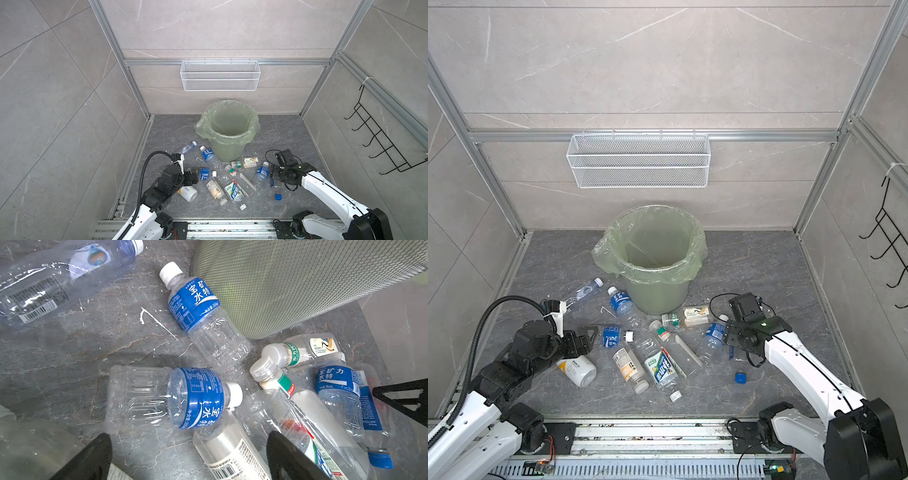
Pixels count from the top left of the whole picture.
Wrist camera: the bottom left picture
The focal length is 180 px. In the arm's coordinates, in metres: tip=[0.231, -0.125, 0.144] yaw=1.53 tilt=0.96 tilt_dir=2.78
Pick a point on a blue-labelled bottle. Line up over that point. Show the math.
Blue-labelled bottle: at (178, 398)
Spot straight below the gripper: (141, 437)
Gap right in the picture ≈ 0.023 m
Gap up in the picture ≈ 0.035 m
Picture right, in the arm's axes = (cos(yaw), sin(yaw)) = (cos(1.53), sin(1.53)) = (0.041, 0.999)
Picture up, in the arm's axes = (-sin(yaw), cos(yaw)) = (-0.999, 0.041)
Move = gap right × picture right + gap up × picture up = 0.023 × (0.041, 0.999) + 0.035 × (-0.999, 0.041) = (-0.034, 0.024) m
Target = tip + move = (0.231, -0.125) + (-0.034, 0.024) = (0.197, -0.101) m
Distance to move = √((-0.034)² + 0.024²) = 0.042 m
Lined up already (within 0.02 m)? 0.042 ≥ 0.02, so no
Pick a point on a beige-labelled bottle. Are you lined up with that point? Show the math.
Beige-labelled bottle: at (236, 464)
Spot straight below the gripper: (141, 437)
Gap right in the picture ≈ 0.092 m
Gap up in the picture ≈ -0.024 m
Picture right, in the arm's axes = (cos(yaw), sin(yaw)) = (cos(1.53), sin(1.53)) = (0.041, 0.999)
Picture up, in the arm's axes = (-sin(yaw), cos(yaw)) = (-0.999, 0.041)
Move = gap right × picture right + gap up × picture up = 0.092 × (0.041, 0.999) + (-0.024) × (-0.999, 0.041) = (0.028, 0.091) m
Target = tip + move = (0.231, -0.125) + (0.028, 0.091) = (0.259, -0.034) m
Distance to move = √(0.028² + 0.091²) = 0.095 m
Lined up (within 0.02 m)? 0.095 ≥ 0.02, so no
